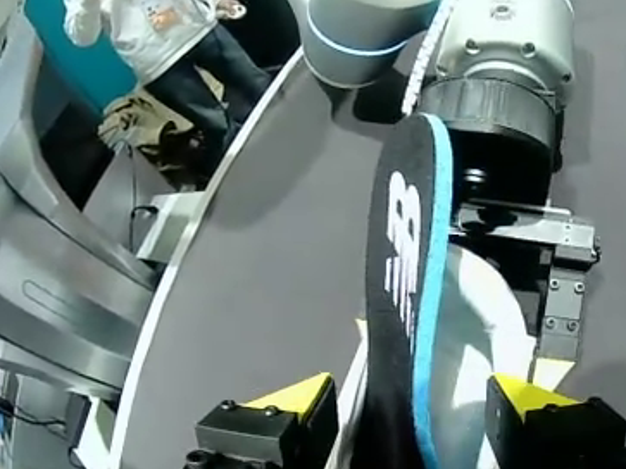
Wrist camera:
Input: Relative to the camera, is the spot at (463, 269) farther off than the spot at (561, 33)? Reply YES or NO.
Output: NO
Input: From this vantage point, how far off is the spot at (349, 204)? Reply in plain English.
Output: It's 333 mm away.
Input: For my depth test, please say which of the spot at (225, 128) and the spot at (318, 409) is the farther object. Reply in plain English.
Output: the spot at (225, 128)
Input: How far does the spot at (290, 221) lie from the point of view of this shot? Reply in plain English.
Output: Looks like 362 mm.
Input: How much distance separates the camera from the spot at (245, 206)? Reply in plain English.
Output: Around 417 mm.
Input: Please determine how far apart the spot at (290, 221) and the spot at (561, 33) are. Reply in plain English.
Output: The distance is about 285 mm.
